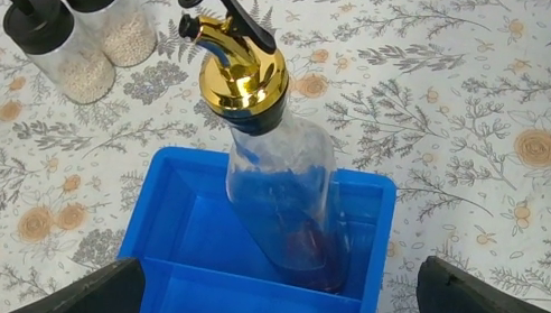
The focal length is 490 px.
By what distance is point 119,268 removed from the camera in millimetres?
129

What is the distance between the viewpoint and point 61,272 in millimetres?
465

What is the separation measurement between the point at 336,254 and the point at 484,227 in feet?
0.485

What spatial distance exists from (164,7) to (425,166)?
37.0cm

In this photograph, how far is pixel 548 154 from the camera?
43.0 centimetres

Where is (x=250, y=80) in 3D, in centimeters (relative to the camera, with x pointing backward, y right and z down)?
(-18.8, -1.0, -2.9)

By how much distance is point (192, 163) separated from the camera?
40.1 cm

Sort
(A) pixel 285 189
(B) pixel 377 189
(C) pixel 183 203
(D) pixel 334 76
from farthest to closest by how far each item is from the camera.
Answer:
(D) pixel 334 76 → (C) pixel 183 203 → (B) pixel 377 189 → (A) pixel 285 189

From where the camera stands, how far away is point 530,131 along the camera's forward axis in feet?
1.455

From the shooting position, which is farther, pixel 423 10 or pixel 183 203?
pixel 423 10

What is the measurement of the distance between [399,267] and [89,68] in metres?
0.379

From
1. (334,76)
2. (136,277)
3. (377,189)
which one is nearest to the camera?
(136,277)

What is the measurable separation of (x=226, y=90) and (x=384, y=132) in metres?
0.306

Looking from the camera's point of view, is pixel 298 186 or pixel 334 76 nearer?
pixel 298 186

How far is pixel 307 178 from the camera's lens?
242 millimetres

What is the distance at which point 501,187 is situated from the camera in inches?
16.66

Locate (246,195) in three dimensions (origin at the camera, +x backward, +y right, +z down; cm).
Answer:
(-24.9, -1.5, 2.0)

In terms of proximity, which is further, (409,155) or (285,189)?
(409,155)

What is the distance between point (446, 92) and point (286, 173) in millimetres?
303

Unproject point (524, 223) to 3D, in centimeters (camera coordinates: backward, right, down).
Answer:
(-40.4, 21.2, 5.7)

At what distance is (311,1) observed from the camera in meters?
0.568

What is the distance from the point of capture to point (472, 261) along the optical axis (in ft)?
1.304

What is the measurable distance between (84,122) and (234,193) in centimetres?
35.7
